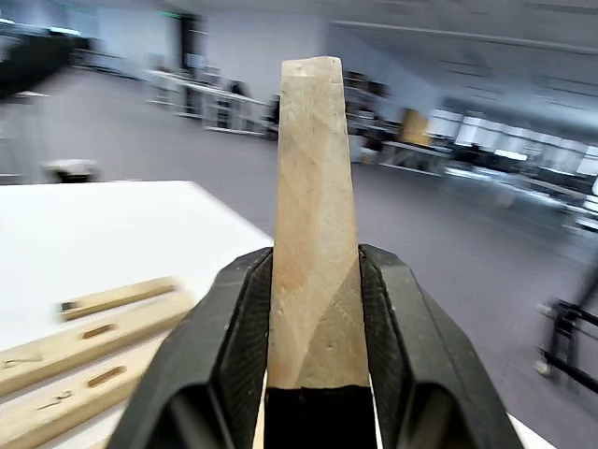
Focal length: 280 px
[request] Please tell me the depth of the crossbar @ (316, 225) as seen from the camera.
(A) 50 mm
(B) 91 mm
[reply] B
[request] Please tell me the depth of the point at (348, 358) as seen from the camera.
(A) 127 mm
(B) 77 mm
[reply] B
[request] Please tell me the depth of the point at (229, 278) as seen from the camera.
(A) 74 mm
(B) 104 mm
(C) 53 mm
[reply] A
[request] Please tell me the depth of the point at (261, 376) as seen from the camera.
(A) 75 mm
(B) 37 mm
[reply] A
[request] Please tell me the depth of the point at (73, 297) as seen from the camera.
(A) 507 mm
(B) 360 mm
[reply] B
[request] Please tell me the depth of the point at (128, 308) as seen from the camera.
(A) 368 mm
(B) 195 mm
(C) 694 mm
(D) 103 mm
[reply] A
